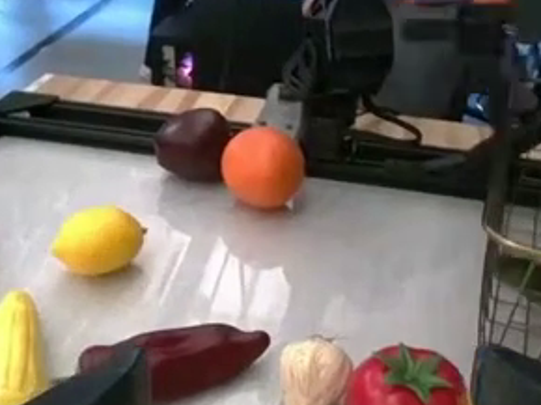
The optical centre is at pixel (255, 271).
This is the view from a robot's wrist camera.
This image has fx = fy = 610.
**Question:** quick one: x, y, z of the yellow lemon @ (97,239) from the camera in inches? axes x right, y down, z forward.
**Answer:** (-4.7, -0.9, 18.0)

